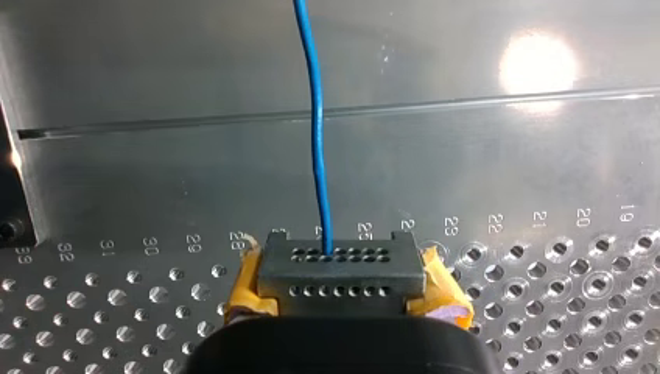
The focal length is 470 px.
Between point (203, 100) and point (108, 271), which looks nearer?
point (203, 100)

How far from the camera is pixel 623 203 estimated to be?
0.214 meters

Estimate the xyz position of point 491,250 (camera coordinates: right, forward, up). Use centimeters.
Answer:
(7.5, 22.0, -2.3)

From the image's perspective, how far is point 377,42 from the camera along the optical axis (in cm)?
19.4

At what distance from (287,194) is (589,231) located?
0.140 meters

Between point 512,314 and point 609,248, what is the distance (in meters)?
0.054

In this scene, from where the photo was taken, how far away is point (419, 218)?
0.708ft

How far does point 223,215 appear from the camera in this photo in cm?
21.5

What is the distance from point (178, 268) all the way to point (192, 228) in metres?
0.022

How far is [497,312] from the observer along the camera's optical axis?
9.07 inches

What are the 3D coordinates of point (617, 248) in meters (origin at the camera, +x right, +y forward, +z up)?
(0.133, 0.220, -0.023)

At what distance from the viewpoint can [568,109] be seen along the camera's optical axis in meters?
0.202

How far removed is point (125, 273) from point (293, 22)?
139 mm

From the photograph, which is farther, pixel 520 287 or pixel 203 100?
pixel 520 287

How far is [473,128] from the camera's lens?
0.204 m

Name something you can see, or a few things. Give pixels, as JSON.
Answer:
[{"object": "grey block", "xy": [340, 257]}]

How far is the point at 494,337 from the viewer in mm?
233
